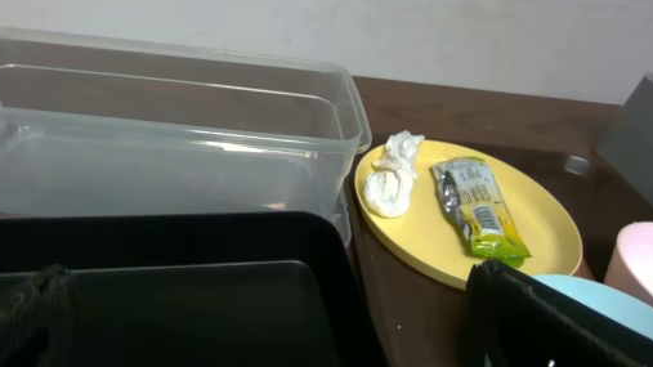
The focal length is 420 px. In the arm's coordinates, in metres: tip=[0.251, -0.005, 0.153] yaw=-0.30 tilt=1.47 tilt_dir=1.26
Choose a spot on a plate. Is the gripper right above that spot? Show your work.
Plate: at (417, 235)
Where the gripper would land: below the image
Gap right in the image ~ 0.143 m
Gap up in the image ~ 0.187 m
Image right, in the arm's axes = (cos(yaw), sin(yaw)) = (cos(-0.30), sin(-0.30)) = (0.955, -0.296)
Image up, in the arm's axes = (-sin(yaw), cos(yaw)) = (0.296, 0.955)
Move = gap right * image right + gap up * image up = 0.143 * (0.955, -0.296) + 0.187 * (0.296, 0.955) = (0.192, 0.136) m
New position = tip + move = (0.251, -0.005) + (0.192, 0.136) = (0.443, 0.131) m
Distance to move = sqrt(0.192**2 + 0.136**2) = 0.235 m
Lined up (within 0.02 m)? 0.235 >= 0.02, so no
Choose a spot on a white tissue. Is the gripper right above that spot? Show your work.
White tissue: at (389, 183)
Where the gripper would land: below the image
Gap right in the image ~ 0.123 m
Gap up in the image ~ 0.225 m
Image right, in the arm's axes = (cos(yaw), sin(yaw)) = (cos(-0.30), sin(-0.30)) = (0.955, -0.296)
Image up, in the arm's axes = (-sin(yaw), cos(yaw)) = (0.296, 0.955)
Move = gap right * image right + gap up * image up = 0.123 * (0.955, -0.296) + 0.225 * (0.296, 0.955) = (0.184, 0.178) m
New position = tip + move = (0.251, -0.005) + (0.184, 0.178) = (0.435, 0.173) m
Distance to move = sqrt(0.184**2 + 0.178**2) = 0.256 m
Lined up (within 0.02 m)? 0.256 >= 0.02, so no
